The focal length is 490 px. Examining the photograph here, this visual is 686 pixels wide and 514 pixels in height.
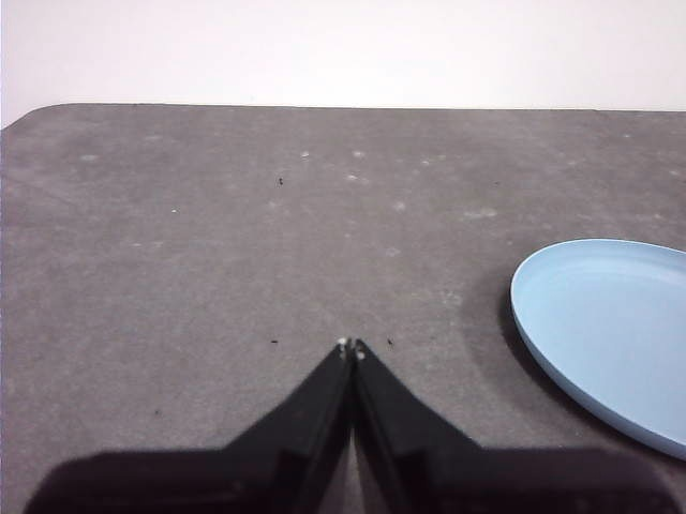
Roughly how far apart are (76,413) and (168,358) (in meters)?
0.054

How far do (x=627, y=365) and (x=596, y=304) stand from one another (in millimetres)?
59

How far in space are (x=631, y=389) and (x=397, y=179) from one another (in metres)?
0.319

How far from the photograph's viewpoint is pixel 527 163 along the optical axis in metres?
0.589

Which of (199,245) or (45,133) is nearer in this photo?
(199,245)

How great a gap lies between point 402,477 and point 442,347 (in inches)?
9.84

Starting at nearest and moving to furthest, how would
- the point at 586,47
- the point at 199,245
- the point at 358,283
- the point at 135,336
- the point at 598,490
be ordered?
the point at 598,490 → the point at 135,336 → the point at 358,283 → the point at 199,245 → the point at 586,47

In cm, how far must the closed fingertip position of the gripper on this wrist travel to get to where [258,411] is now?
14.7

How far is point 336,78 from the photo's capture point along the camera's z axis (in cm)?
73.1

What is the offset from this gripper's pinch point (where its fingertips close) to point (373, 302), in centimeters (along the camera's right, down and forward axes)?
(1.6, 0.5, 21.3)

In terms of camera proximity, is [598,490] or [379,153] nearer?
[598,490]

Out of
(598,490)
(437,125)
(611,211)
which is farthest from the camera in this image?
(437,125)

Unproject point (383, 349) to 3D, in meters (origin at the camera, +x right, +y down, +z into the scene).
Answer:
(0.020, 0.058, 0.306)

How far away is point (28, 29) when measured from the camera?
0.648 meters

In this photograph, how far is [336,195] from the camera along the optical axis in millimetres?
492

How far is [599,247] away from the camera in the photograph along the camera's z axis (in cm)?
38.0

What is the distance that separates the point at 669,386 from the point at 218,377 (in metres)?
0.263

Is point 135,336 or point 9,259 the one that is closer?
point 135,336

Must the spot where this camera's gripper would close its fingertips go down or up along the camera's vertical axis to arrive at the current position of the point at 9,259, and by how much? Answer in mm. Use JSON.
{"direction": "up", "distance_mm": 26}

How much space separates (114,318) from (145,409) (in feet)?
0.278

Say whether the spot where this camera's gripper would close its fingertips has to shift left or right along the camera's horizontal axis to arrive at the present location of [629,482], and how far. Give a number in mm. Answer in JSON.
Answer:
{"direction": "right", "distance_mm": 30}

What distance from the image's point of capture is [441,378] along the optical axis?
0.944ft

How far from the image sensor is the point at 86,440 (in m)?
0.241

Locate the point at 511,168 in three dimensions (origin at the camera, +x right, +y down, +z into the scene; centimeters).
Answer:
(18.9, -10.5, 57.4)

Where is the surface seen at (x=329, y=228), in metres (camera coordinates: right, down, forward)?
(-0.019, -0.026, 0.433)

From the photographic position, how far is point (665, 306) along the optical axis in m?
0.348

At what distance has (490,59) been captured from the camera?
0.739m
